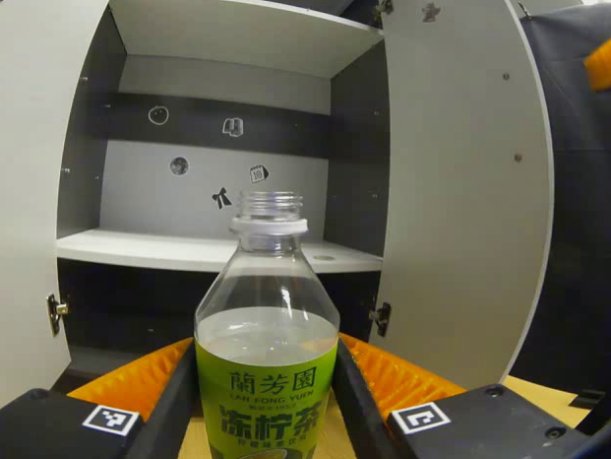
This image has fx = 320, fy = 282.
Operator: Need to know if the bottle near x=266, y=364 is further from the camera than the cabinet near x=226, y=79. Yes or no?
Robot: no
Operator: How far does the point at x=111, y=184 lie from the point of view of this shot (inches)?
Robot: approx. 14.0 inches
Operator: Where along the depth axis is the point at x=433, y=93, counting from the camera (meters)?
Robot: approx. 0.238 meters
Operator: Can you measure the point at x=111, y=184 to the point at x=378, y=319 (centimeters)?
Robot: approx. 37.1 centimeters
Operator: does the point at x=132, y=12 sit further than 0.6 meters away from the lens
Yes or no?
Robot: no
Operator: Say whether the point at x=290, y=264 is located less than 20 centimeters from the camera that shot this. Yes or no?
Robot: yes
